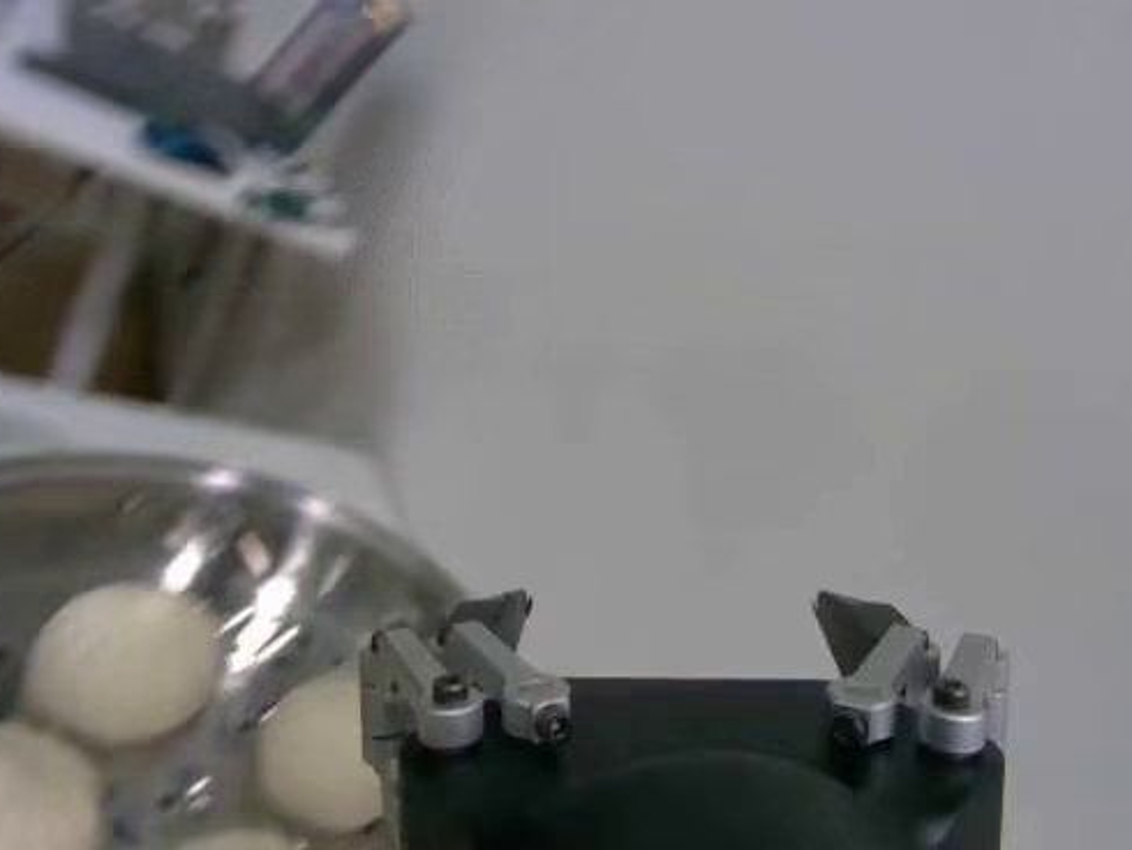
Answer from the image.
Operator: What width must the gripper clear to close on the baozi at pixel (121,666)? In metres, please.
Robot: The baozi at pixel (121,666): about 0.080 m.
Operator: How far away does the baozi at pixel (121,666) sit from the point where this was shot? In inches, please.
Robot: Approximately 13.0 in.
